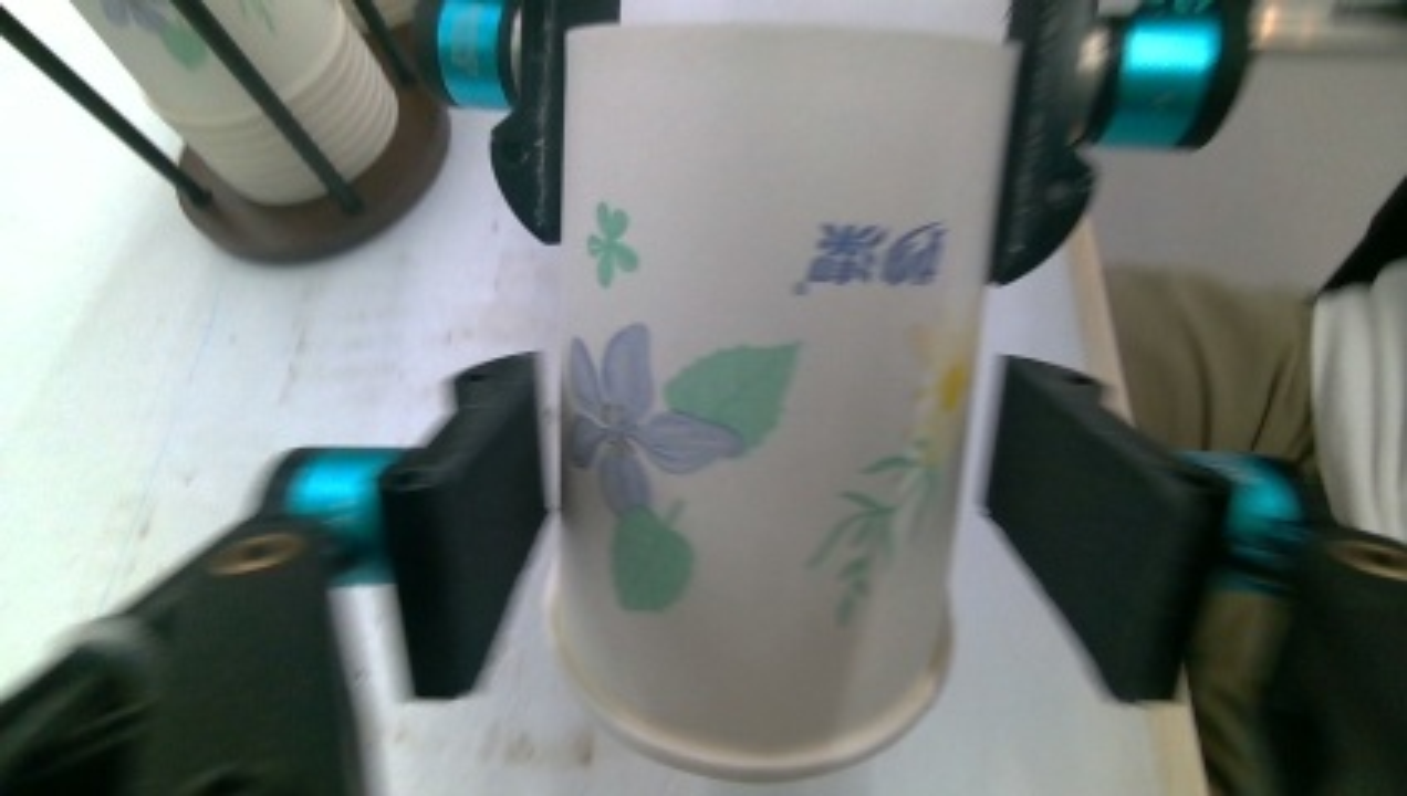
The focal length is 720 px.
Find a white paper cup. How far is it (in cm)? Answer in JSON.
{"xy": [778, 207], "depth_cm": 7.0}
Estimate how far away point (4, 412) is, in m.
0.258
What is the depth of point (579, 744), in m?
0.190
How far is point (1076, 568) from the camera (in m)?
0.086
